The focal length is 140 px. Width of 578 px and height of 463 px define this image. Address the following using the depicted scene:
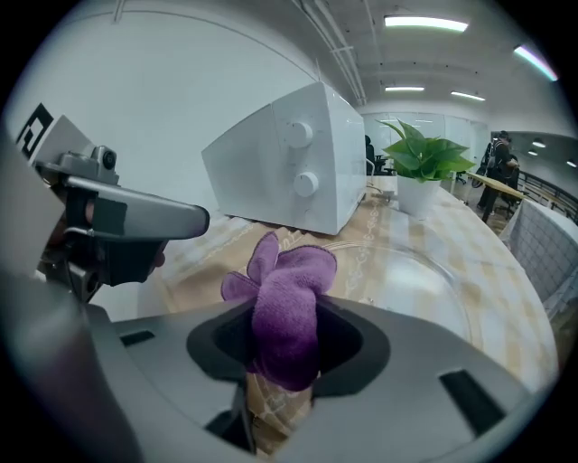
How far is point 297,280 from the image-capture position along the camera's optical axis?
0.085 meters

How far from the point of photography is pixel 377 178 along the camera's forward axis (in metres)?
0.647

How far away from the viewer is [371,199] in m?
0.381

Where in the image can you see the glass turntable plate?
(434, 284)

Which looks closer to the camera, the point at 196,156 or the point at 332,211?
the point at 332,211

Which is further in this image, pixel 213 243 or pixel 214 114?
pixel 214 114

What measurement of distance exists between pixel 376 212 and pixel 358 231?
3.83 inches

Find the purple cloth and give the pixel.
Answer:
[290,304]

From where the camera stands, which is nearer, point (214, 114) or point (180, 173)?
point (180, 173)

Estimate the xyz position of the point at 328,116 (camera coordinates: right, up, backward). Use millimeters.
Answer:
(54, 150, -146)

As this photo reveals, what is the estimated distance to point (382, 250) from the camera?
19.5 centimetres

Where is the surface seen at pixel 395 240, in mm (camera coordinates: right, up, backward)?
(193, -20, -208)

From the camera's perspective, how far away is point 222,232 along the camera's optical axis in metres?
0.379

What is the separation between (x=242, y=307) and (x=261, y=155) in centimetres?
26.2

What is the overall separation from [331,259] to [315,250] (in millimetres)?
15

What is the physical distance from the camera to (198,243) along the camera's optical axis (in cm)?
34.6

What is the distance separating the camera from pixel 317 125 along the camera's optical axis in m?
0.161

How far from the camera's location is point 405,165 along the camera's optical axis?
0.197m

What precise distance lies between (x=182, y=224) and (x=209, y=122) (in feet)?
2.823
